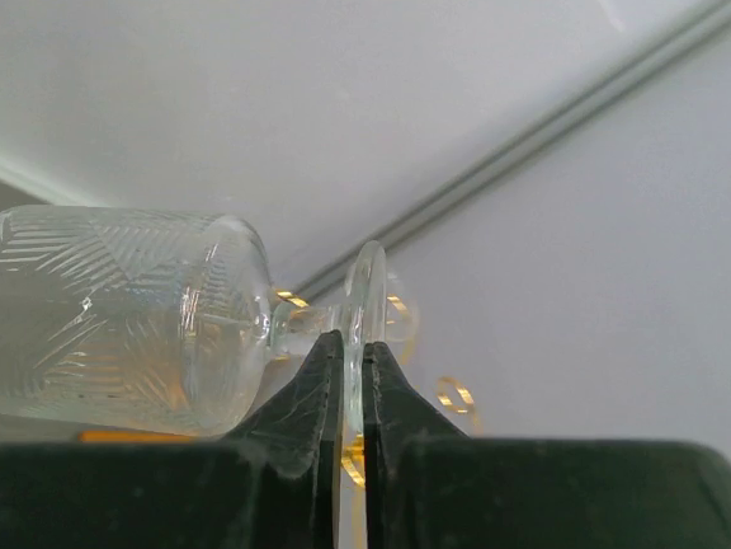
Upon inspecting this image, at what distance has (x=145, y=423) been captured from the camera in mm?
156

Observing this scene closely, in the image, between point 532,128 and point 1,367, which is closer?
point 1,367

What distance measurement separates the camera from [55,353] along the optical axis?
0.484 ft

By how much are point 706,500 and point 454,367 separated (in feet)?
1.940

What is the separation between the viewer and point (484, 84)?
60.7 centimetres

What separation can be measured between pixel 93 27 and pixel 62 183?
0.212 m

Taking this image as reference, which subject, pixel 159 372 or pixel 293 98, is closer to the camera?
pixel 159 372

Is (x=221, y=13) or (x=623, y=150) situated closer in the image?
(x=221, y=13)

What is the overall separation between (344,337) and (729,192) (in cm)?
47.8

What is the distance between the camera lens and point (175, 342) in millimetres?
140

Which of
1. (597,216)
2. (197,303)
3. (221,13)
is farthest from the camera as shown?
(597,216)

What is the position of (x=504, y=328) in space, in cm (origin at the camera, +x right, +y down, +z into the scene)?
(14.9, 5.8, 58.7)

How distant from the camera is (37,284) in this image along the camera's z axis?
0.487 ft

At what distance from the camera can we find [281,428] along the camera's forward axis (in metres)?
0.083

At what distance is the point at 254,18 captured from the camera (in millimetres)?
529

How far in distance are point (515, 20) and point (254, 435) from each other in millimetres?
574

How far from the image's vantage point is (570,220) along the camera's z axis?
0.585m

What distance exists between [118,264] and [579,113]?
0.589 metres

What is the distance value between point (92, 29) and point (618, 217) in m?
0.542

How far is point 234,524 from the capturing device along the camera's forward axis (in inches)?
1.25

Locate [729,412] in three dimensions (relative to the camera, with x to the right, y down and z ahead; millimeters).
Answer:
(276, 105, 411)

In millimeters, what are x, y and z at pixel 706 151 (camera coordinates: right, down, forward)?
(318, -114, 510)

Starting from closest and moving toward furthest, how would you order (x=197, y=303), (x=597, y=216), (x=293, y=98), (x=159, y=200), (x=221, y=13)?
(x=197, y=303) < (x=221, y=13) < (x=597, y=216) < (x=293, y=98) < (x=159, y=200)
